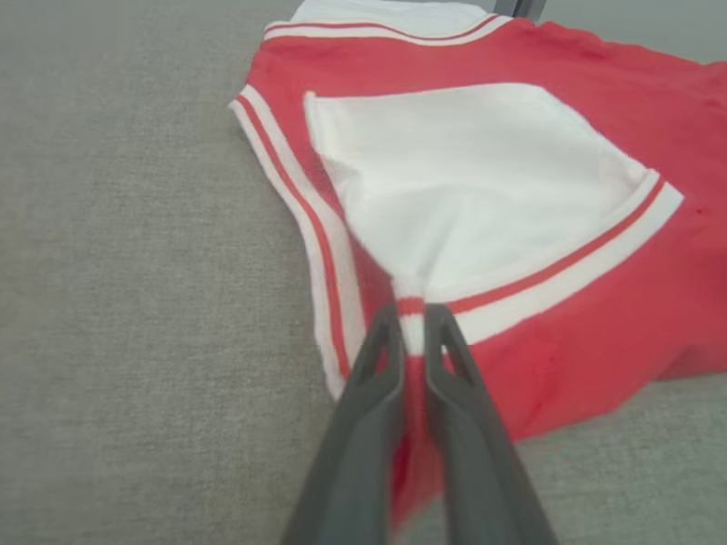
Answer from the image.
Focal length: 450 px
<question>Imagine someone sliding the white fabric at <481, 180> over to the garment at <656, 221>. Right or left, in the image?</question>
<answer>Right</answer>
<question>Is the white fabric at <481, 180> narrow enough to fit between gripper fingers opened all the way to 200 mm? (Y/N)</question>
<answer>Y</answer>
